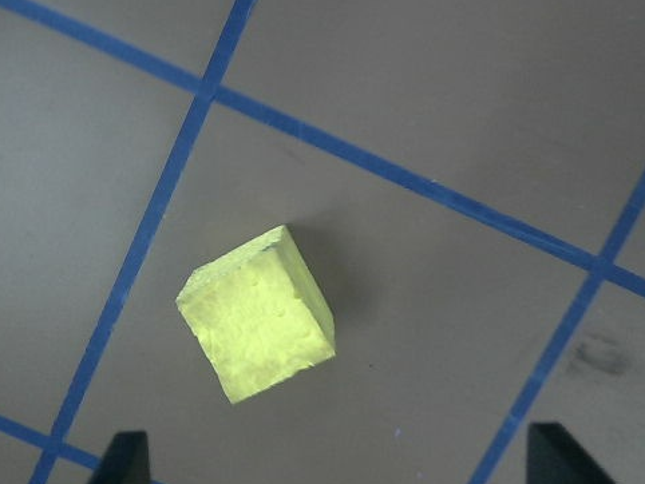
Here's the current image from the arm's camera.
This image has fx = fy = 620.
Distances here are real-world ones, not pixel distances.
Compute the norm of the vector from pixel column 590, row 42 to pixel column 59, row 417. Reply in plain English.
Around 37.3cm.
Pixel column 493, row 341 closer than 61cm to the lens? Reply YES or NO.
YES.
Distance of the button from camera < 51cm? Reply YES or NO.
I don't see the button anywhere in the frame.
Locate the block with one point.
column 254, row 313
